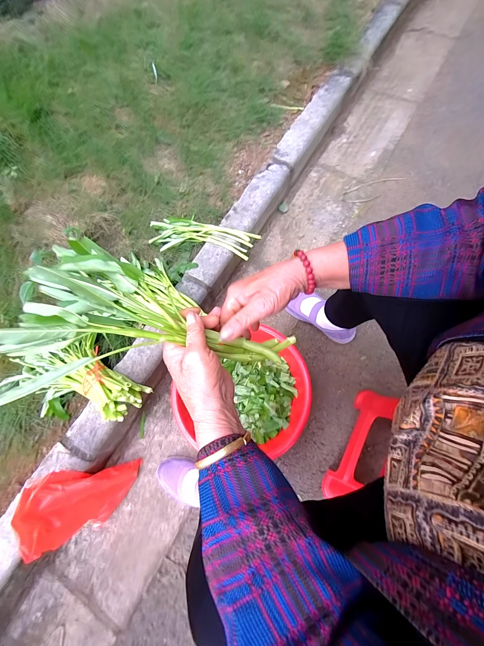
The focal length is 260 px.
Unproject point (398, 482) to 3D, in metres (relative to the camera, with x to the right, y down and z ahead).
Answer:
(0.133, 0.135, 0.217)

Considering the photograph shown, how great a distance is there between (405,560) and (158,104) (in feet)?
4.730

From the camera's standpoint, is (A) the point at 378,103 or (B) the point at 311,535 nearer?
(B) the point at 311,535

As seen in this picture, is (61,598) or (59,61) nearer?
(61,598)

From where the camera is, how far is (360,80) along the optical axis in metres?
1.021

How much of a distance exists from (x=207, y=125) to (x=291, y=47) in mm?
570

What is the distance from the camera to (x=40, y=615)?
0.606 meters

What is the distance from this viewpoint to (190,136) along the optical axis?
97.7 cm

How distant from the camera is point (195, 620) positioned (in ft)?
0.866

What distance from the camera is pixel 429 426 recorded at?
218 millimetres

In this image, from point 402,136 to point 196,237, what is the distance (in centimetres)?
99.4

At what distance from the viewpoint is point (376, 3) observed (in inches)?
48.15

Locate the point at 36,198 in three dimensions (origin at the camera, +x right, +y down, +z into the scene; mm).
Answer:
(-734, -443, 915)

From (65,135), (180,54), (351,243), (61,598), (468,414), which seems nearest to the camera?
(468,414)

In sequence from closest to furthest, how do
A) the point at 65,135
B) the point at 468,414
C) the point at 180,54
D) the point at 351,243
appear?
the point at 468,414 < the point at 351,243 < the point at 65,135 < the point at 180,54

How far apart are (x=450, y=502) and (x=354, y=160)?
3.897 ft

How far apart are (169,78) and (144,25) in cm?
53.8

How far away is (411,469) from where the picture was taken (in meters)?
0.208

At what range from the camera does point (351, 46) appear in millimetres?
1057

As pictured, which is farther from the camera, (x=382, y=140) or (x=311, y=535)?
(x=382, y=140)

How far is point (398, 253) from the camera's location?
0.932ft

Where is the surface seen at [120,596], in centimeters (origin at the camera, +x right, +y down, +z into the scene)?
(-29.5, 66.6, 62.5)

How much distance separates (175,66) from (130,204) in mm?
789
